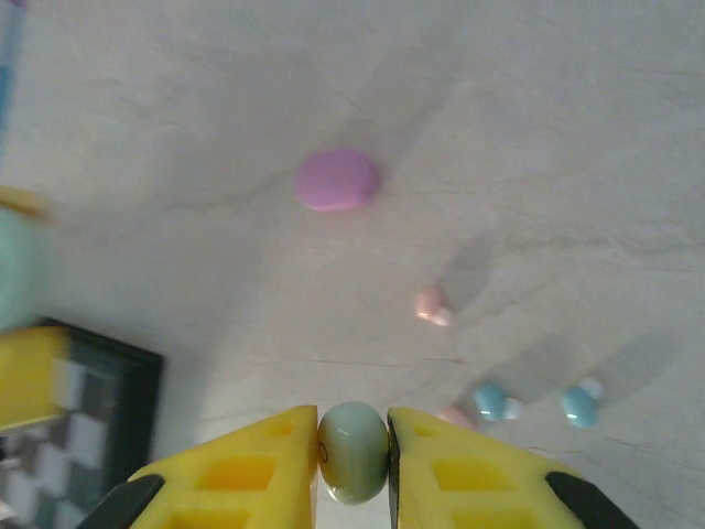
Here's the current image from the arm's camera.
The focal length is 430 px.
How far is the spot at (684, 25) from where the picture was taken (centimeters)? Digits only.
23.8
How far is the purple case @ (336, 180) from where the picture was taken (centimeters)? Digits only.
30.0
How far is the spot at (694, 213) from where the picture was taken (centimeters)? Digits only.
22.9
How far is the spot at (201, 408) from where the picture was taken (centimeters)? Digits only.
37.2
